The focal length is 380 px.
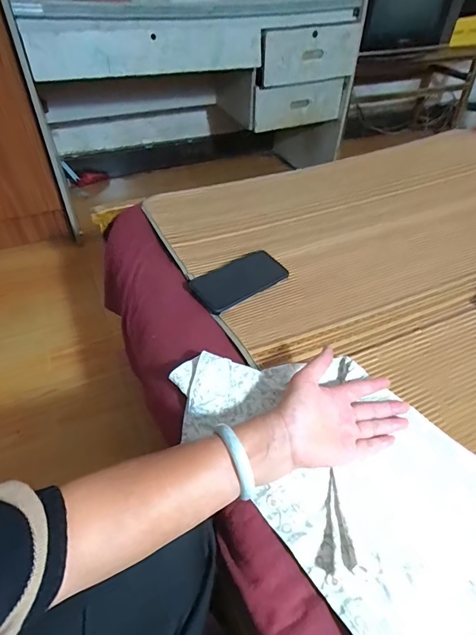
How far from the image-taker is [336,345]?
1.751 ft

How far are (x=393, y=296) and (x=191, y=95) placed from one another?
134.0cm

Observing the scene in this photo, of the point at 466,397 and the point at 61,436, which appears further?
the point at 61,436

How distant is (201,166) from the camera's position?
1997 millimetres

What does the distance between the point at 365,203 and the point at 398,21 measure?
127.0cm

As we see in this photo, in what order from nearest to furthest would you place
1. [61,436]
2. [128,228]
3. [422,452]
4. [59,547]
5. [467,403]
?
[59,547], [422,452], [467,403], [128,228], [61,436]

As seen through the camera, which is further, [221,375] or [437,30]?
[437,30]

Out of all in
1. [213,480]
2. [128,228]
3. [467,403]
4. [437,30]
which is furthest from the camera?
[437,30]

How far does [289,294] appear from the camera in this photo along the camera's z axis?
24.04 inches

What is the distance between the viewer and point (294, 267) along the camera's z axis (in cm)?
66.3

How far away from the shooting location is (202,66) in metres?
1.285

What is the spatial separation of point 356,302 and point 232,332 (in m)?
0.206

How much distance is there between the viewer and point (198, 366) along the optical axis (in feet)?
1.562

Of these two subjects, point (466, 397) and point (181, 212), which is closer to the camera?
point (466, 397)

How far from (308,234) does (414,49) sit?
1.349 meters

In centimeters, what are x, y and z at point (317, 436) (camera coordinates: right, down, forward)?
(8.1, 12.0, 38.8)

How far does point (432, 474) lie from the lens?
1.329 feet

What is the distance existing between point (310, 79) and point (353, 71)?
180 mm

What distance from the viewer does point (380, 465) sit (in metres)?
0.409

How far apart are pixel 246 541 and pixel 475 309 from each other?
48.0 cm

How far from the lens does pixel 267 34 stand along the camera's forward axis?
3.811ft

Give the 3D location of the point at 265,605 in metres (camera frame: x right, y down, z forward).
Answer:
(0.025, 0.257, 0.342)

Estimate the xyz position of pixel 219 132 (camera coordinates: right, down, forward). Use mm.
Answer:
(-89, -868, 1797)
